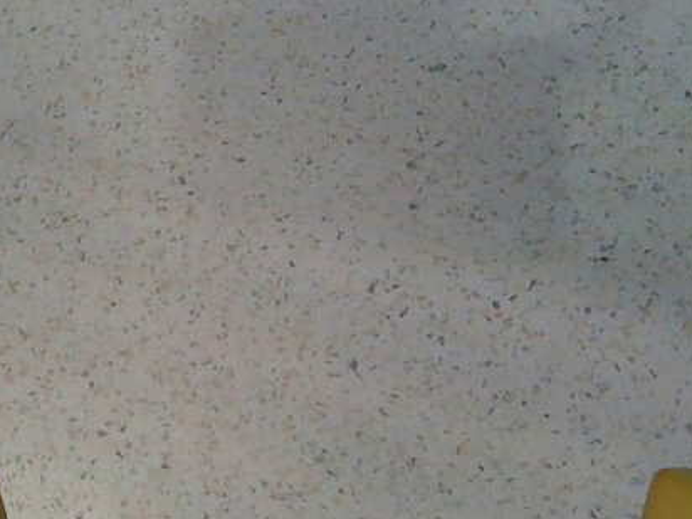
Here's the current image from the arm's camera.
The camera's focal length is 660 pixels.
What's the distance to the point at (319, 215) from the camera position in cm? 27.3
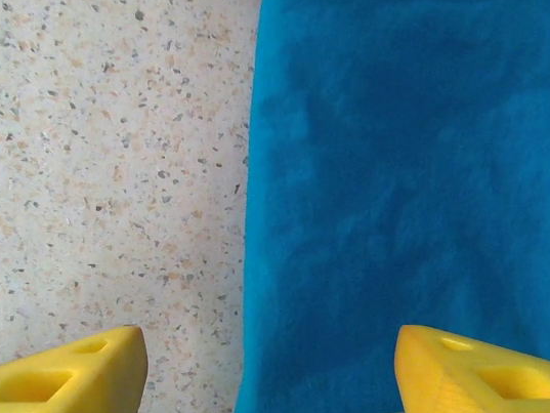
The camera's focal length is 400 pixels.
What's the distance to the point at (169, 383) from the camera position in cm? 16.1
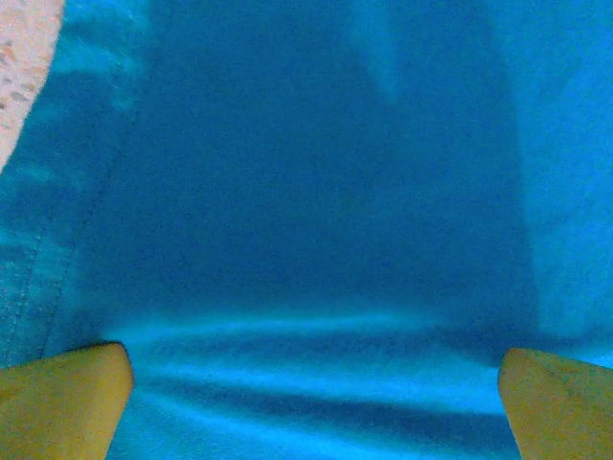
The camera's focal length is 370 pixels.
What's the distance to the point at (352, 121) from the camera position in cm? 8.8
